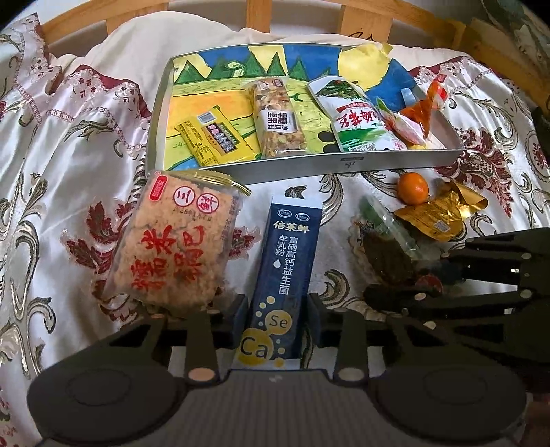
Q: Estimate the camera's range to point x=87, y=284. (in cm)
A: Approx. 14.5 centimeters
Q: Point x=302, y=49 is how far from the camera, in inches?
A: Approx. 12.7 inches
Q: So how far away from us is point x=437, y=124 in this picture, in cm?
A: Approx. 27.1 centimeters
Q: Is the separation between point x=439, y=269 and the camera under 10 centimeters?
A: No
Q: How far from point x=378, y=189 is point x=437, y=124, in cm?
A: Approx. 16.2 centimeters
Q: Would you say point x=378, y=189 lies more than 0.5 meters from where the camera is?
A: No
